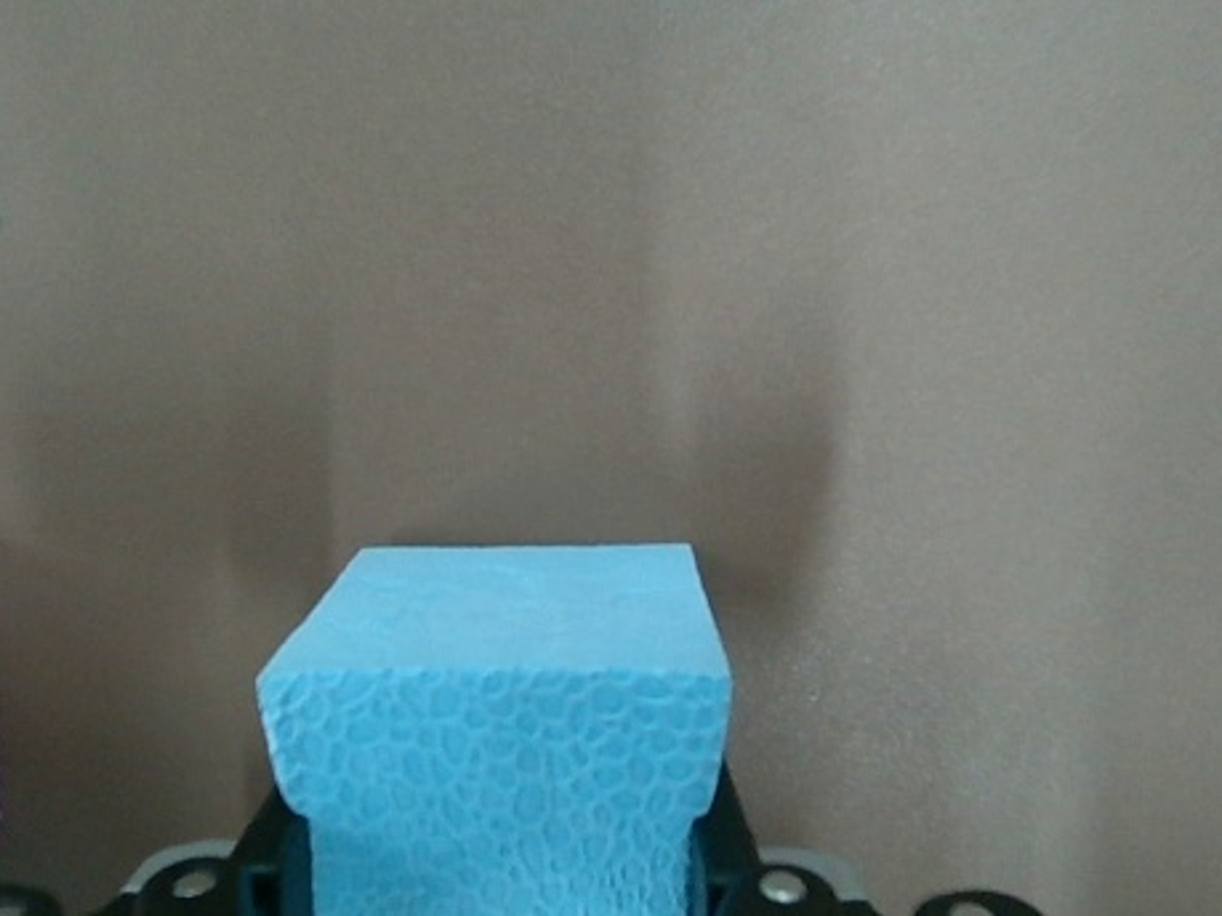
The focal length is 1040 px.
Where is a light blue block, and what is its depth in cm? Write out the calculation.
Location: (499, 717)
Opposite edges: (296, 808), (706, 808)
Apparent size = 706 − 296 = 410 px
Physical size ≈ 5.3 cm
Depth = focal length × physical size ÷ apparent size = 1040 × 5.3 ÷ 410 = 13.4 cm
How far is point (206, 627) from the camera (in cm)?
19.3
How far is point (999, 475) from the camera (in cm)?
17.7
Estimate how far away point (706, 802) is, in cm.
13.2
